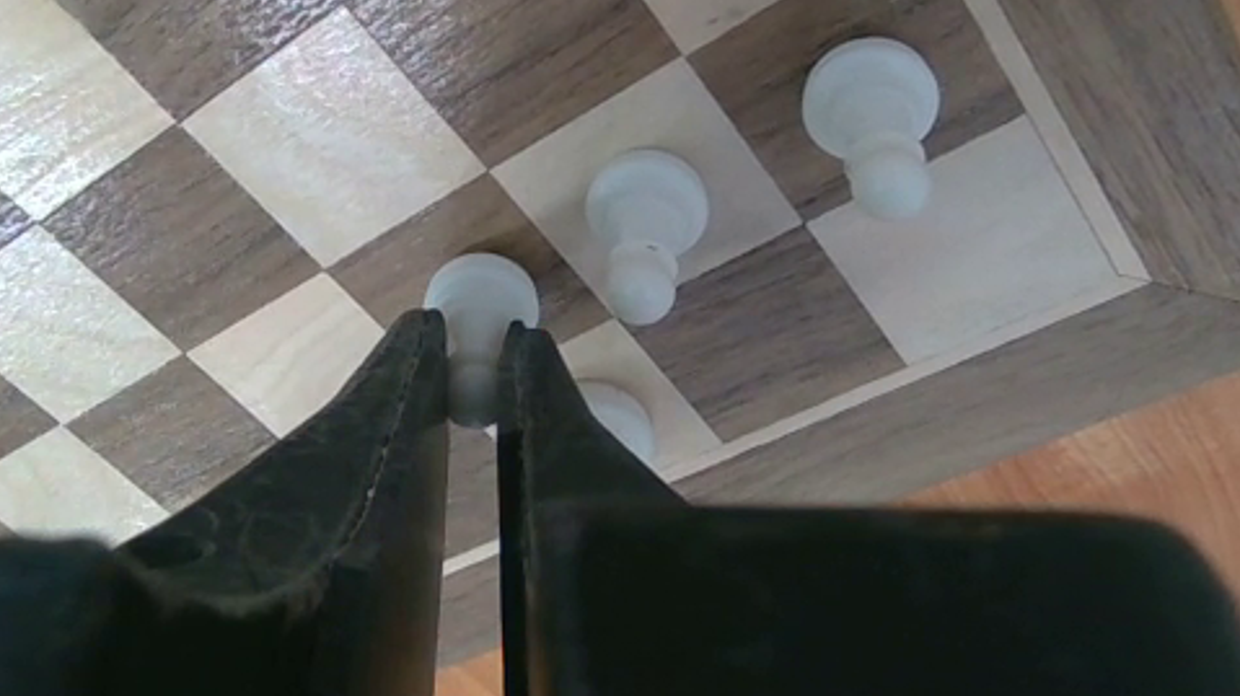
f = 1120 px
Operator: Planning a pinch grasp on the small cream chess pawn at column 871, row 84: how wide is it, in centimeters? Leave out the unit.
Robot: 1.4
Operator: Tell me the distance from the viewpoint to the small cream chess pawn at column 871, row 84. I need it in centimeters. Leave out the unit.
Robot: 13.1
